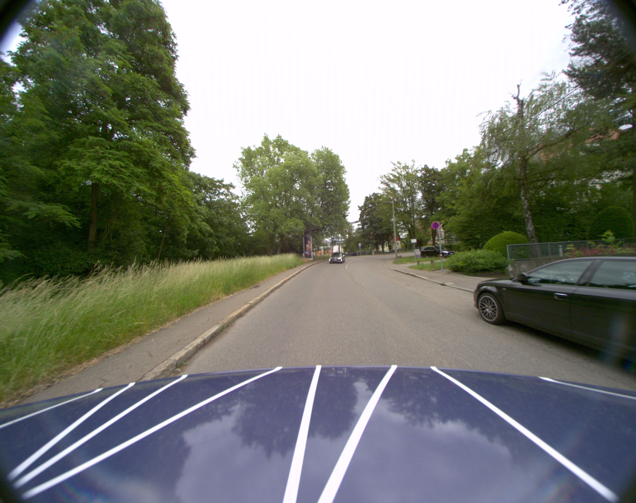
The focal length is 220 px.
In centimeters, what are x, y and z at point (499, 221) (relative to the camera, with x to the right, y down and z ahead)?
(1241, -222, 1541)

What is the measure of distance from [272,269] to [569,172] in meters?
20.6

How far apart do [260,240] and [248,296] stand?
1494 inches

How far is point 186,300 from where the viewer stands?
242 inches

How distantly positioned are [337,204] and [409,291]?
27419 mm

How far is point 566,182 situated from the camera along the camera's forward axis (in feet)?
50.8

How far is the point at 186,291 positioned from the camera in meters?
6.67

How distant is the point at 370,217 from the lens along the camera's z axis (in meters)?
64.0

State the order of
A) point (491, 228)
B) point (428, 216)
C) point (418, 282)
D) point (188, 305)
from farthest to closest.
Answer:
point (428, 216), point (491, 228), point (418, 282), point (188, 305)

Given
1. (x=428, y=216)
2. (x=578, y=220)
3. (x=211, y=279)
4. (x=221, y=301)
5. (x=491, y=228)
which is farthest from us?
(x=428, y=216)

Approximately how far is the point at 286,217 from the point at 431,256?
2025 cm

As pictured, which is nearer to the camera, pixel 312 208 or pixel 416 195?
pixel 312 208

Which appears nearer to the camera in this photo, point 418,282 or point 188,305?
point 188,305

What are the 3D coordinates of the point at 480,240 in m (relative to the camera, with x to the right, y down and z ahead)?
(11.07, -0.91, 15.34)

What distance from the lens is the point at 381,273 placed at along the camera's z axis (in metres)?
15.7

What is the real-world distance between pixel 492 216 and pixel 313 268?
1474 centimetres

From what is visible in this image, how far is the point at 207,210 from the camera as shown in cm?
2449

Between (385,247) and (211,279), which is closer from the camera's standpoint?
(211,279)

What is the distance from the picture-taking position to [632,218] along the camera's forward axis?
640 inches

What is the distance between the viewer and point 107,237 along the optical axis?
9609 mm

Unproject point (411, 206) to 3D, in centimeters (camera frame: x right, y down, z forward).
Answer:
(1551, -786, 3739)

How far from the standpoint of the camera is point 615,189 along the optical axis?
1930 cm

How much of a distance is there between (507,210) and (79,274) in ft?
80.7
